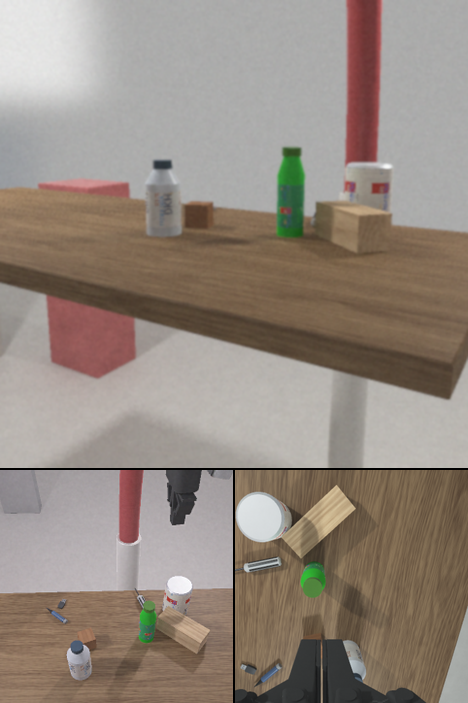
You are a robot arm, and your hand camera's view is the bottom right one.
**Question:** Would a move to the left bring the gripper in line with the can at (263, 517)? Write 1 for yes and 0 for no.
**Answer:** 1

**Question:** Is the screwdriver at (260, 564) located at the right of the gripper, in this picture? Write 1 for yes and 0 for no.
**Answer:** 0

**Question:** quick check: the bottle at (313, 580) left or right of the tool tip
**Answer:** left

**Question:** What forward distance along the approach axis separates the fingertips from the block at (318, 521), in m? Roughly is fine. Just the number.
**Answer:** 0.34

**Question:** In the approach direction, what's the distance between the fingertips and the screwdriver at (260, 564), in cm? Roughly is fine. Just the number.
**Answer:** 37

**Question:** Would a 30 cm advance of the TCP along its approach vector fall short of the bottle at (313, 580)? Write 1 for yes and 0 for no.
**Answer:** 0

